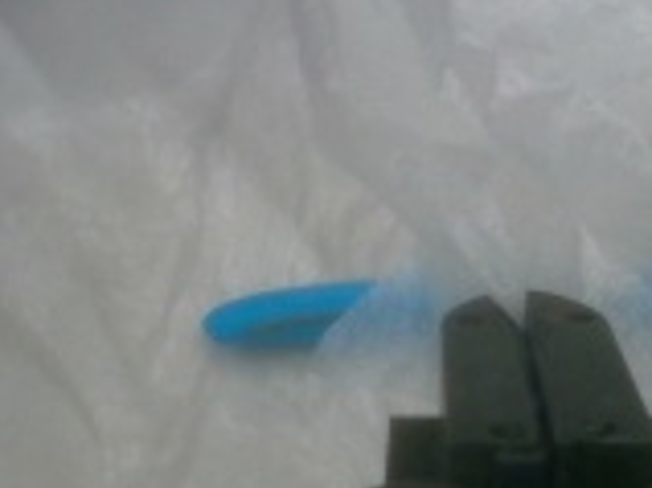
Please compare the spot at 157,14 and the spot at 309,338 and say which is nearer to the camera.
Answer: The spot at 309,338.
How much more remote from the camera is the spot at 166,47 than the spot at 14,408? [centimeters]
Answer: I'd say 4.9 cm.
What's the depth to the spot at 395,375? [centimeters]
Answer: 16.3 cm or so.
